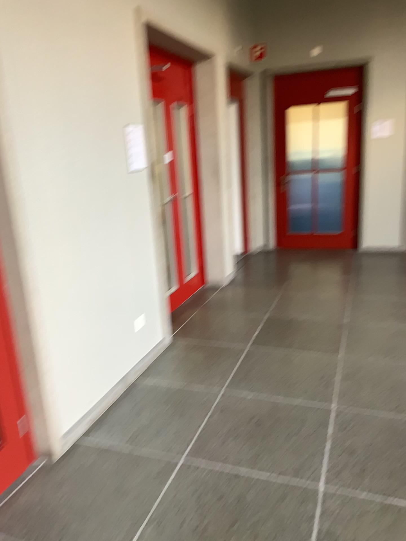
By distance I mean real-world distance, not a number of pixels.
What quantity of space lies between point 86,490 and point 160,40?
326 cm

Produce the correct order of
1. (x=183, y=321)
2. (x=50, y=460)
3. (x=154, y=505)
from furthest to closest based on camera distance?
1. (x=183, y=321)
2. (x=50, y=460)
3. (x=154, y=505)

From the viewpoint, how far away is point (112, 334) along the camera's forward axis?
2936 millimetres

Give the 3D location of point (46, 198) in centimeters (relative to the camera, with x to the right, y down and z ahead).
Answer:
(-80, -36, 229)

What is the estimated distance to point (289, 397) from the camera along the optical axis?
2822 mm

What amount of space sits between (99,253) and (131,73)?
50.8 inches

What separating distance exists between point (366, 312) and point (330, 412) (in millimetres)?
1676

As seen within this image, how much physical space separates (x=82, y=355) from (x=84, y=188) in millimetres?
973

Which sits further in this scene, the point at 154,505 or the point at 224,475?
the point at 224,475

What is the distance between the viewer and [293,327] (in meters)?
3.89

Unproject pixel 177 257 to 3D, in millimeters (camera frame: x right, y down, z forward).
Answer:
(-264, -112, 4547)

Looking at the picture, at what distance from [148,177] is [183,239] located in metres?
1.39

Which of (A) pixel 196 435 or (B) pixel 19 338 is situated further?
(A) pixel 196 435

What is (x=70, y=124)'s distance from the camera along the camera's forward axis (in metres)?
2.45

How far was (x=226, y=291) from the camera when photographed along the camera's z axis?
195 inches

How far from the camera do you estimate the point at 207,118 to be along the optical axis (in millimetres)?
4801

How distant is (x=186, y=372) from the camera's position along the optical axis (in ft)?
10.6

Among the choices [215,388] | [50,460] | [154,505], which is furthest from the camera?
[215,388]

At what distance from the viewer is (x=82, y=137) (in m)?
2.57

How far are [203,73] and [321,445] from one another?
12.4 feet

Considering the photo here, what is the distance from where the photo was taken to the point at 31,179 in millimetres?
2182

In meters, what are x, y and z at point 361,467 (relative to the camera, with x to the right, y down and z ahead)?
(0.77, 0.96, 2.19)
